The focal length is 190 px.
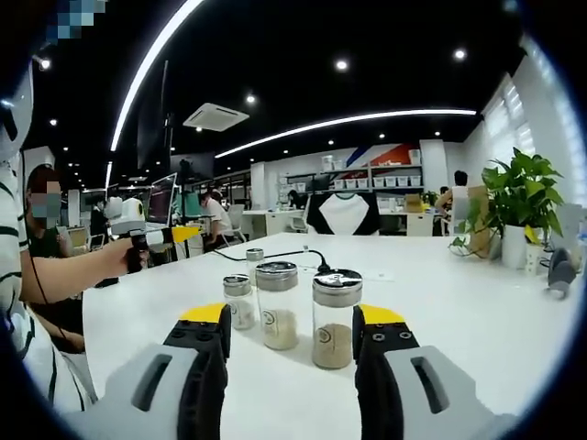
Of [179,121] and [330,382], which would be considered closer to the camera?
[330,382]

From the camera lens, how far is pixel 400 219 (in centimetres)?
299.0

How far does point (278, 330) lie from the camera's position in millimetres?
224

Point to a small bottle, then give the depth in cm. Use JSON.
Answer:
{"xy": [238, 301], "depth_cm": 27.3}

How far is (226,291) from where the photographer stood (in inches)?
10.77

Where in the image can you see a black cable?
[275, 255]

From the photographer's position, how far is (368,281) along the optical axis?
435 millimetres

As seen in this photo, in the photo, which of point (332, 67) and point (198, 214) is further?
point (332, 67)

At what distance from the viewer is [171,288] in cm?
41.9

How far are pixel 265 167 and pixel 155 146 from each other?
547.4 cm

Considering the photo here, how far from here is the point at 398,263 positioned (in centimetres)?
53.0

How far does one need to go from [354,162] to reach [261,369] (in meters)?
5.557

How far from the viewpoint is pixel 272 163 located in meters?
5.928

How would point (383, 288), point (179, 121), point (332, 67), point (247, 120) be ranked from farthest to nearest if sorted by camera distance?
point (247, 120), point (179, 121), point (332, 67), point (383, 288)

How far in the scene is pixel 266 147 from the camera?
544.2 centimetres

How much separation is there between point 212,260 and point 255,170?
17.903ft

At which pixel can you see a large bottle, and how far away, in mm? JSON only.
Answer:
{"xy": [337, 318], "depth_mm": 175}

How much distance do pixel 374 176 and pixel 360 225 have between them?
13.427 feet

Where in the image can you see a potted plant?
(521, 206)

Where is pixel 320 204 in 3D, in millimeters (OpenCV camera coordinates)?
(193, -101, 1264)

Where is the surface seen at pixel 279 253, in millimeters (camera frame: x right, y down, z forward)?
(-48, 134, 774)
